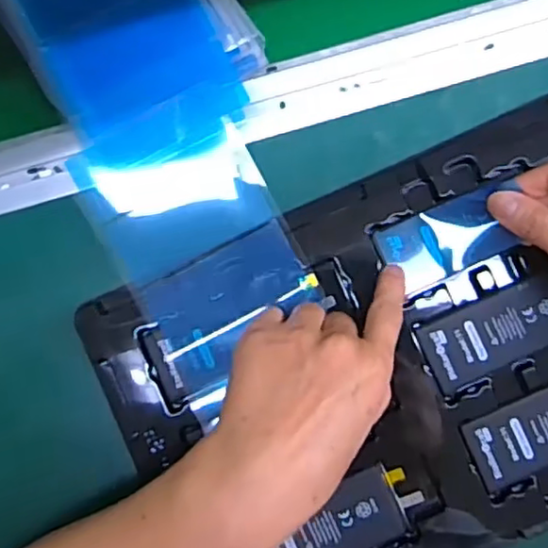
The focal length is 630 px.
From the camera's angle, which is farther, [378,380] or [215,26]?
[215,26]

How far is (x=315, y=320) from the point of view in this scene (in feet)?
1.071

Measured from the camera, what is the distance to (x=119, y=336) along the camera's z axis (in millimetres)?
384

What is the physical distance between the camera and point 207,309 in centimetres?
38.7

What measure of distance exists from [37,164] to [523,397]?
0.337 m

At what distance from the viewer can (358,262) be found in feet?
1.240

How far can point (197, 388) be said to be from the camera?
0.385m

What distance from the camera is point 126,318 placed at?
38.5 cm

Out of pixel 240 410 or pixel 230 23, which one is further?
pixel 230 23

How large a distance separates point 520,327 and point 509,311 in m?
0.011

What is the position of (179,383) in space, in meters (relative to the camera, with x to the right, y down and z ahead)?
(-0.055, 0.064, 0.384)

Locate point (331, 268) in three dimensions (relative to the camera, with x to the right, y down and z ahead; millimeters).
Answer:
(35, -4, 381)

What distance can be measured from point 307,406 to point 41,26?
10.39 inches

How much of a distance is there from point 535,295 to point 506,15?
0.597ft

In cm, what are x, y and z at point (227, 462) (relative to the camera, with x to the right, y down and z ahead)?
(-1.9, 8.1, 28.1)

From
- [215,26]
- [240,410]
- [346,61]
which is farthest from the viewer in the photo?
[346,61]

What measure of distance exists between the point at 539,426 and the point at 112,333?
0.258m

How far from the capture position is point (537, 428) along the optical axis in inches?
14.47

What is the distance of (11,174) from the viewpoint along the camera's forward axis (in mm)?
420

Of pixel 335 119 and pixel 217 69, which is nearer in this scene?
pixel 217 69

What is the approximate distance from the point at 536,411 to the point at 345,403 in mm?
147

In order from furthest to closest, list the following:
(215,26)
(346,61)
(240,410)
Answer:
(346,61), (215,26), (240,410)

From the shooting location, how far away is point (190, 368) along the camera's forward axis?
38.5 cm
